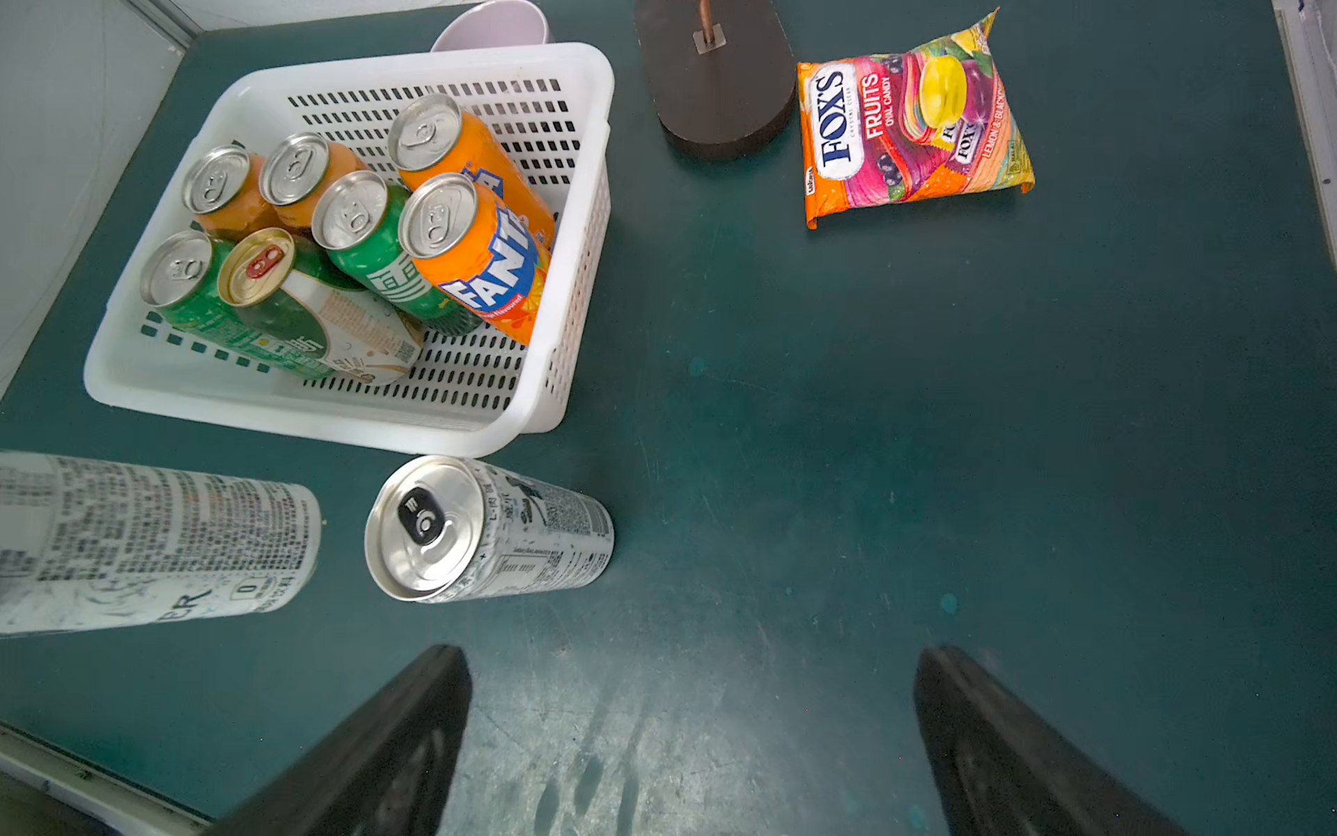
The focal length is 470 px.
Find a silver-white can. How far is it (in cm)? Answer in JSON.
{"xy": [471, 529], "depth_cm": 18.9}
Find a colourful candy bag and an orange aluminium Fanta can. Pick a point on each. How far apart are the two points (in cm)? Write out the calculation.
Colourful candy bag: pixel (912, 132), depth ~ 33.7 cm
Orange aluminium Fanta can: pixel (471, 248), depth ~ 27.4 cm
Offset in the image plane ~ 30.5 cm
Depth offset = 33.7 - 27.4 = 6.3 cm
Distance = sqrt(offset in the image plane**2 + depth offset**2) = sqrt(30.5**2 + 6.3**2) = 31.1 cm
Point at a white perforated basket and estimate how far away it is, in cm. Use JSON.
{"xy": [485, 390], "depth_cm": 37.8}
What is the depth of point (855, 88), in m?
0.35
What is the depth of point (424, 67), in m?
0.35
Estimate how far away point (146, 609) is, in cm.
16.4
